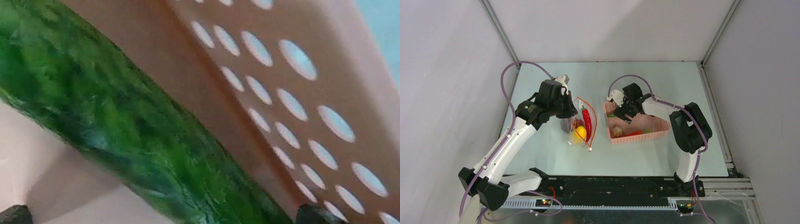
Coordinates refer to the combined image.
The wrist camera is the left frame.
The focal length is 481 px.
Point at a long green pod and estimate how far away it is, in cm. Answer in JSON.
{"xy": [68, 78], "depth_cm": 10.2}
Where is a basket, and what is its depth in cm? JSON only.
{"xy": [268, 22], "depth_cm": 8.7}
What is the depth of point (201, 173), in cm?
12.1
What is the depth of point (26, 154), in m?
0.145
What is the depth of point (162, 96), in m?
0.119
